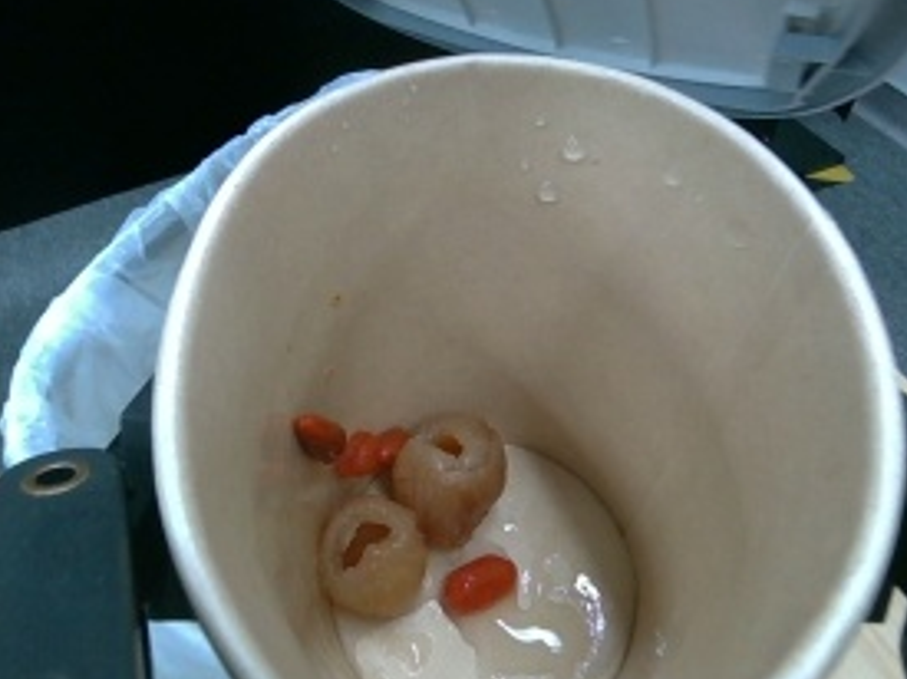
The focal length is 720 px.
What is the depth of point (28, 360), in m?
0.195
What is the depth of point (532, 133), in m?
0.110
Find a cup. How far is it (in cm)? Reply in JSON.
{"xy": [526, 374], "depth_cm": 16.4}
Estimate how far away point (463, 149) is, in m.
0.114
